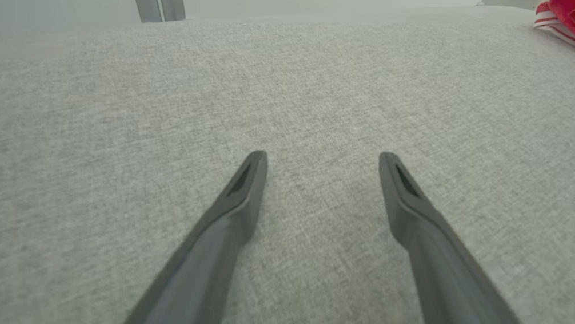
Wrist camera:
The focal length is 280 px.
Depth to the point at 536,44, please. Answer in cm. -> about 24.5 cm
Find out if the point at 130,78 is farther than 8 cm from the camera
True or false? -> true
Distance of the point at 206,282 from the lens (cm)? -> about 6.5 cm
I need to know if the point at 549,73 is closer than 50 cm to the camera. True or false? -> true
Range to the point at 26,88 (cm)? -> about 14.1 cm
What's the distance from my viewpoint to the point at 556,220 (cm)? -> about 10.4 cm
